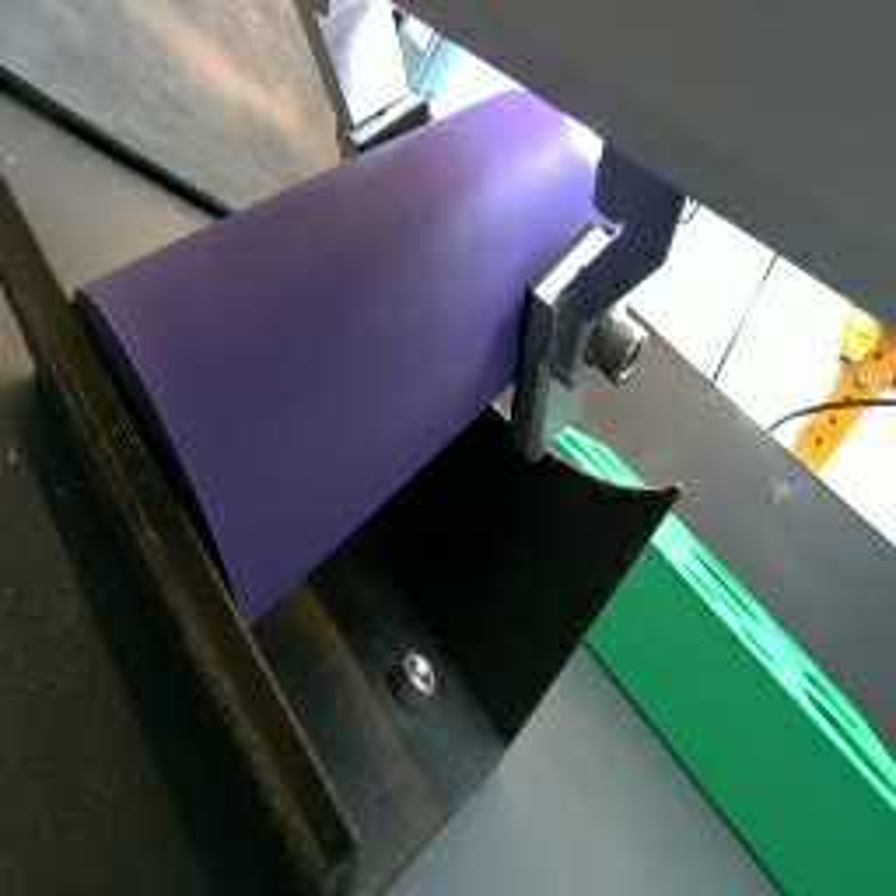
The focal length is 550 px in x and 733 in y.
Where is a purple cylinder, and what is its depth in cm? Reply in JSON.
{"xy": [295, 358], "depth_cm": 8.7}
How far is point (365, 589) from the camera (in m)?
0.151
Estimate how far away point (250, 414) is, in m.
0.082
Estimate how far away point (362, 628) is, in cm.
13.8
